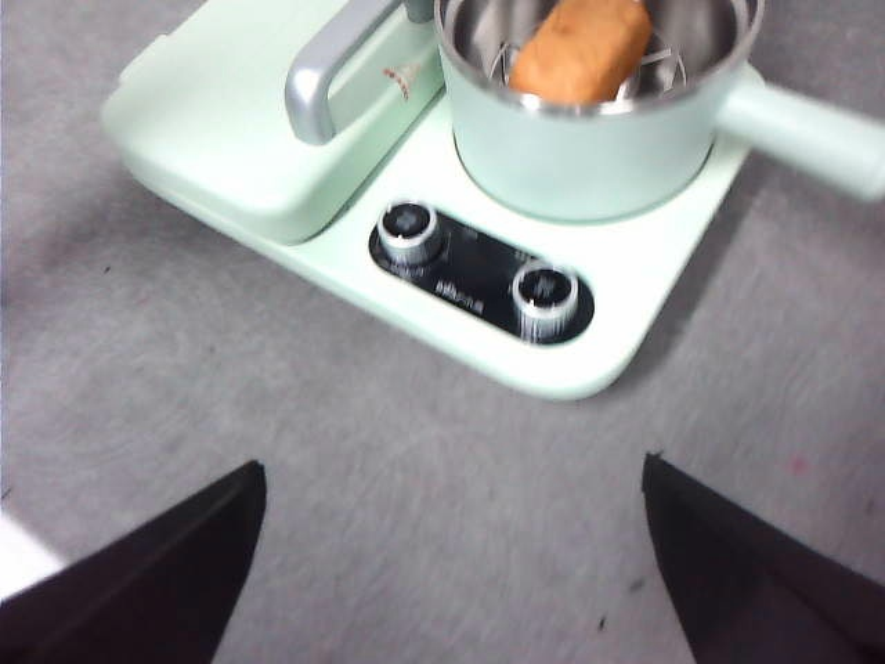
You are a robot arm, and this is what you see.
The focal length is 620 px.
If one arm comes in from the left edge of the photo and another from the right, which arm is nearer to the orange-brown potato, right or left?
Right.
Should someone behind the camera, looking the same way, grab the orange-brown potato with their right or left hand if they want to reach across their body?
Left.
If the screen darkens row by row starting at the top, which of the knob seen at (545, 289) or the orange-brown potato goes dark first?
The orange-brown potato.
Pulling a blind down over this picture from the top, which disappears first: the orange-brown potato or the knob?
The orange-brown potato.
